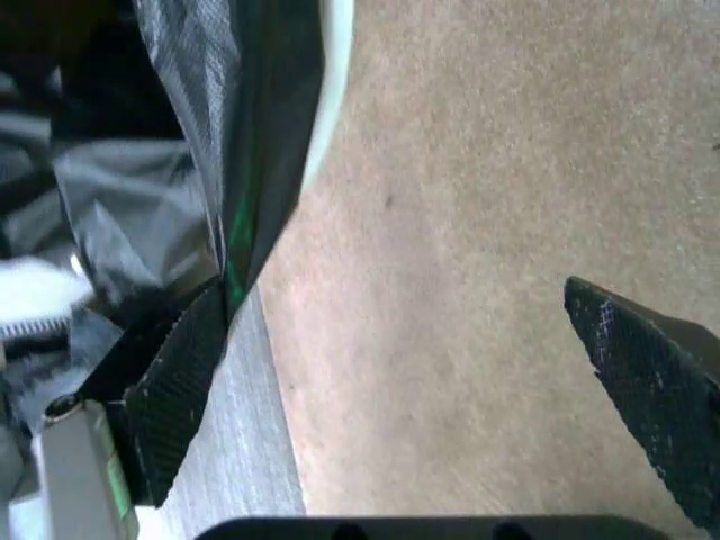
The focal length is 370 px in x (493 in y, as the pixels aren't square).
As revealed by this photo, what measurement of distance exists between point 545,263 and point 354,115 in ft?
1.158

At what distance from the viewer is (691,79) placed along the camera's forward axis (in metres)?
0.351

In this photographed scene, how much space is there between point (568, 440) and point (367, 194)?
38.7 centimetres

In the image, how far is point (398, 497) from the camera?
0.580m

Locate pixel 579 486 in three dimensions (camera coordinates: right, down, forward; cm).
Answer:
(26.2, 18.8, 41.7)

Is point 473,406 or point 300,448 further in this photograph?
point 300,448

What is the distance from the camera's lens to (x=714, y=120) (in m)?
0.341

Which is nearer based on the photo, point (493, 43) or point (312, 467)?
point (493, 43)

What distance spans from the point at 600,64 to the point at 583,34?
34 mm

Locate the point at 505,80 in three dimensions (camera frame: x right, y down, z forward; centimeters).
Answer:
(19.2, -18.4, 46.2)

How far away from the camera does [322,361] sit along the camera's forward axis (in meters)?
0.687

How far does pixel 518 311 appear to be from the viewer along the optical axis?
0.460 meters

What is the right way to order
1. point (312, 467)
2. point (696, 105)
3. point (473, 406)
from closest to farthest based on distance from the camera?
point (696, 105) → point (473, 406) → point (312, 467)

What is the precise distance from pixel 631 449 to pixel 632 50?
0.319 meters

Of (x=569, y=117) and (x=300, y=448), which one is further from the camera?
(x=300, y=448)

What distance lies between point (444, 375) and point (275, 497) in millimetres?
476

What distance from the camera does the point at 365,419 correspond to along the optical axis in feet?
2.042

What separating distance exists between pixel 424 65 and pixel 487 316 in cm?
28.7

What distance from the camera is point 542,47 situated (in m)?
0.434

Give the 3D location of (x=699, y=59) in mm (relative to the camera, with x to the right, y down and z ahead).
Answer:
(333, -154, 347)

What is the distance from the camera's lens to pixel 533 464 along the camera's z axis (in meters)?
0.449

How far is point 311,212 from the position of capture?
0.698 m

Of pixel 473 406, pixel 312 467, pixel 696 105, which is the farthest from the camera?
pixel 312 467
